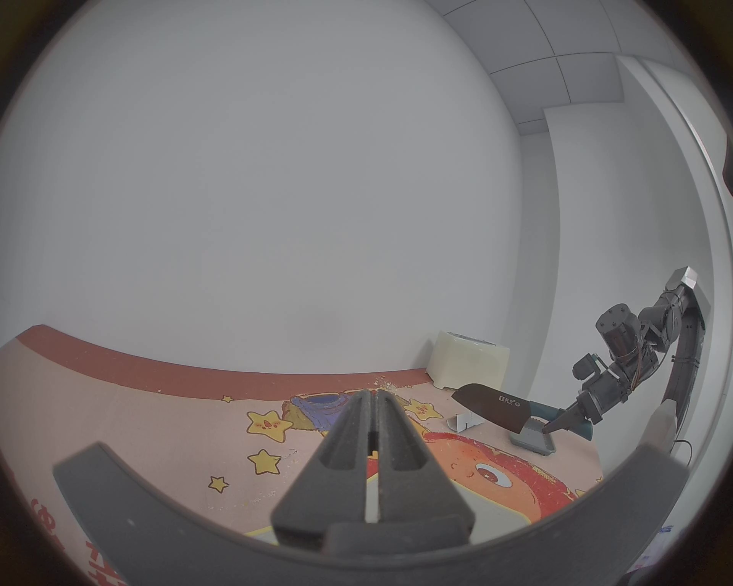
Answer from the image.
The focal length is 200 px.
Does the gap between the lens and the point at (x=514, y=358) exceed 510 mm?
Yes

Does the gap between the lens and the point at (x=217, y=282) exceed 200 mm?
Yes

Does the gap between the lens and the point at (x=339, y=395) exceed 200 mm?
Yes

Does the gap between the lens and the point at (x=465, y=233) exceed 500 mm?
Yes

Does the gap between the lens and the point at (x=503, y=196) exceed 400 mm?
Yes

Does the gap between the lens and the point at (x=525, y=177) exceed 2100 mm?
No

